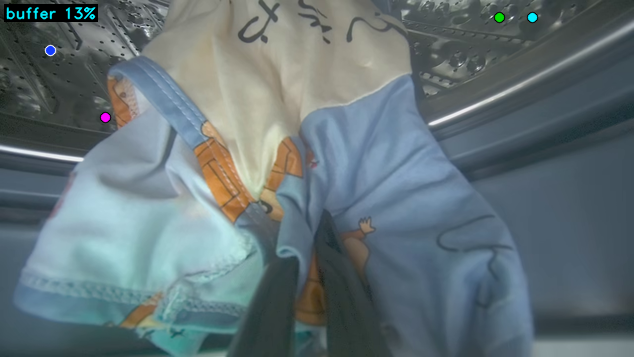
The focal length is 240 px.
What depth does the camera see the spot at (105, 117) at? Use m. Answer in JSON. {"estimate_m": 0.216}
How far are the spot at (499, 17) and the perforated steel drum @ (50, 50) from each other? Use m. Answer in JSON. {"estimate_m": 0.382}
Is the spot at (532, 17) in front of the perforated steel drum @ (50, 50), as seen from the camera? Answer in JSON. {"estimate": true}
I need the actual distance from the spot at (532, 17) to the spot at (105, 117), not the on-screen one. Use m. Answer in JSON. {"estimate_m": 0.360}
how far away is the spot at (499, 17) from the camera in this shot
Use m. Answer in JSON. {"estimate_m": 0.185}
